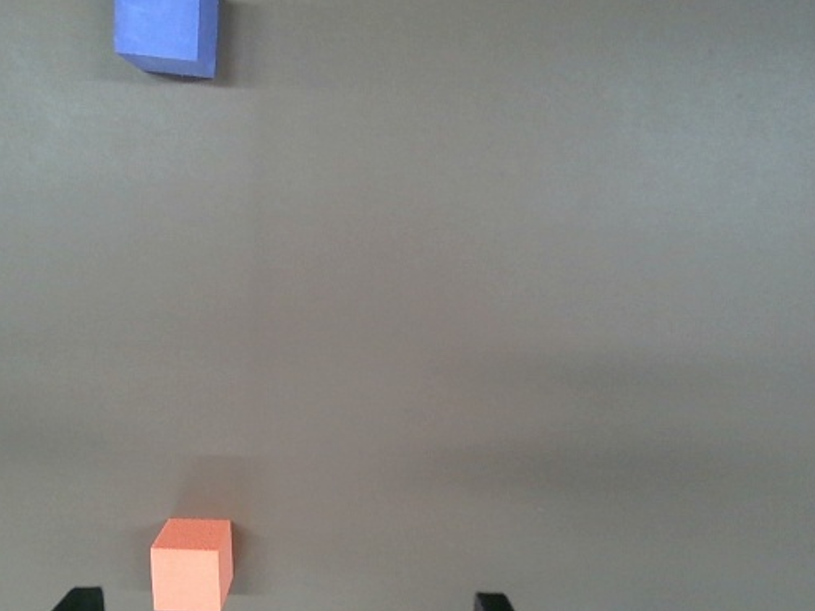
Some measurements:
If this image loads line by line from the bottom up, which of the blue block at pixel <164, 33> or the orange block at pixel <193, 546> appears on screen first?
Options: the blue block | the orange block
the orange block
If the blue block at pixel <164, 33> switched sides relative to the gripper, would it end up on the camera's left?
Options: no | yes
no
